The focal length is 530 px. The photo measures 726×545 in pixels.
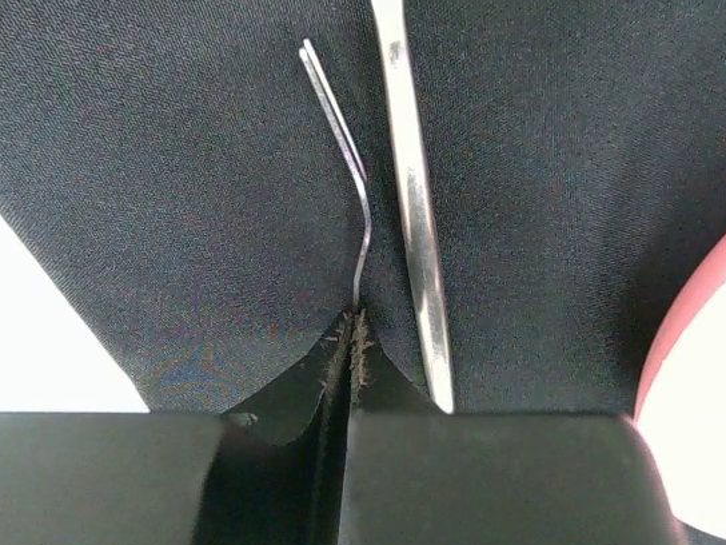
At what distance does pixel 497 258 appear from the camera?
5.11 inches

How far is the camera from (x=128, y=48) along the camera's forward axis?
0.317 feet

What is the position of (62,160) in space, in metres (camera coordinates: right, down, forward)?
(-0.064, -0.024, 0.111)

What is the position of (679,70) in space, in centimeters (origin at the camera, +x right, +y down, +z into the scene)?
(6.2, -3.9, 9.9)

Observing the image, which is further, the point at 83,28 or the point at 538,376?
the point at 538,376

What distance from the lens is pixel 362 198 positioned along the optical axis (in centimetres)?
11.6

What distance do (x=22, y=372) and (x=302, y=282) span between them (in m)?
0.107

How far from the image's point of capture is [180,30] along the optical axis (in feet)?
0.310

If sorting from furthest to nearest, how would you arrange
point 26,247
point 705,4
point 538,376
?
1. point 538,376
2. point 26,247
3. point 705,4

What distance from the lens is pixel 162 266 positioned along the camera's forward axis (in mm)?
131

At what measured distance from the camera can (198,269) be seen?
0.430ft

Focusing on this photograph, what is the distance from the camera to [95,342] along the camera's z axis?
0.529 feet

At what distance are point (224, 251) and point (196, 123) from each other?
3.3 cm

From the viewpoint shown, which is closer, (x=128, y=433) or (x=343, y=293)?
(x=128, y=433)

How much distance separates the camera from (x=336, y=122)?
10.5 cm

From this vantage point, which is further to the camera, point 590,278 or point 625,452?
point 590,278

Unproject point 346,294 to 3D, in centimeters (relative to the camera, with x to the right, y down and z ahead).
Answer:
(-0.4, 0.6, 13.7)

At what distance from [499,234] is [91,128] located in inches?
3.64

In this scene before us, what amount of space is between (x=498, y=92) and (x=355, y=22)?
0.103 feet

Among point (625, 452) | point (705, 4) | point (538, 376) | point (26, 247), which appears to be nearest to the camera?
point (625, 452)

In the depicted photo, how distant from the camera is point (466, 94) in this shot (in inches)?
4.05

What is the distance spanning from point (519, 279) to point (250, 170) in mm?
72

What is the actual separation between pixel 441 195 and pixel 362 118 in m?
0.026
